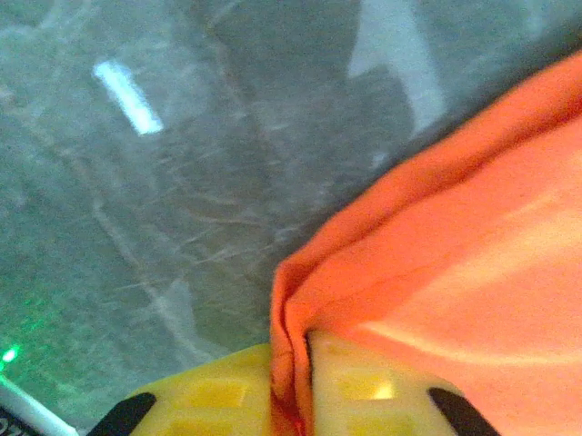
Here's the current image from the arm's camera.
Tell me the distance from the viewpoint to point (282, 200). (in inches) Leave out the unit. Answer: 3
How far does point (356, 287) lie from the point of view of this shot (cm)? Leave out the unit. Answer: 8
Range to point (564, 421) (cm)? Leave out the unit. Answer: 10
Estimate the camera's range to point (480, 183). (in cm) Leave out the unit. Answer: 7
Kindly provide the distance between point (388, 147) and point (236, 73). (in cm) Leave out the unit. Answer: 3
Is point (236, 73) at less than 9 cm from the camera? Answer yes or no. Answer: yes
